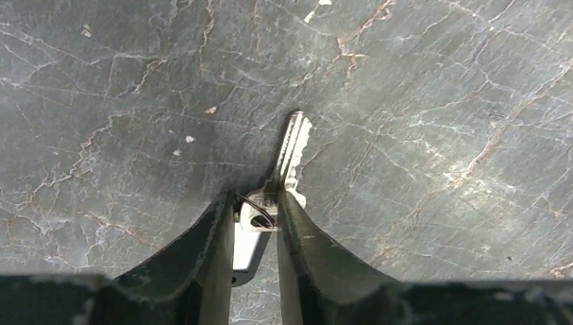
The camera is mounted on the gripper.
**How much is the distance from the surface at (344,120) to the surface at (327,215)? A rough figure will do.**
The distance of the surface at (344,120) from the surface at (327,215) is about 4 centimetres.

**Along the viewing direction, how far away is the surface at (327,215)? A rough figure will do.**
Relative to the camera, the surface at (327,215) sits at a depth of 16 centimetres.

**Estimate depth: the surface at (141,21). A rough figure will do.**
The range from the camera to the surface at (141,21) is 11 centimetres.

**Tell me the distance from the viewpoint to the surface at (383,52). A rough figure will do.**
From the viewpoint of this photo, the surface at (383,52) is 12 centimetres away.

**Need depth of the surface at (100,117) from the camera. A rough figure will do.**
From where the picture was taken, the surface at (100,117) is about 13 centimetres away.

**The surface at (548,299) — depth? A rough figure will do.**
The surface at (548,299) lies at roughly 3 centimetres from the camera.

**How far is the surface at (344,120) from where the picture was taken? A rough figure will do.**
In this image, the depth of the surface at (344,120) is roughly 14 centimetres.

